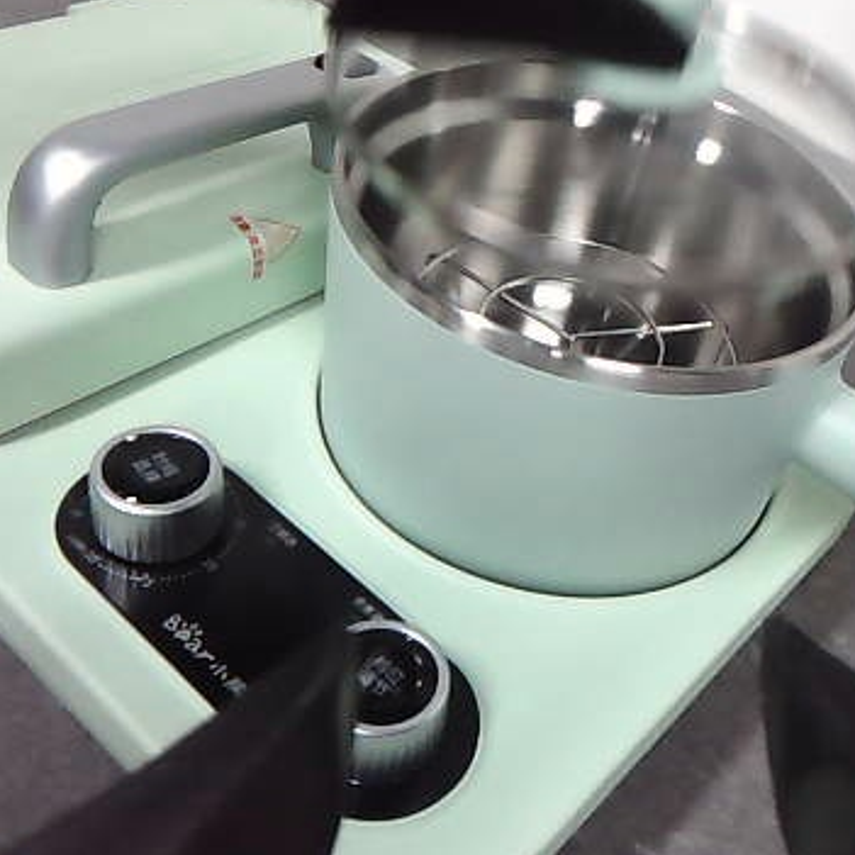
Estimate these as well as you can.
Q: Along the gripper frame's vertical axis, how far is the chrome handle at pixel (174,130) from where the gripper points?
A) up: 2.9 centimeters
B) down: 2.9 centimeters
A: A
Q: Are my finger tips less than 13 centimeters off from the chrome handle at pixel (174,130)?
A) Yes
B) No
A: B
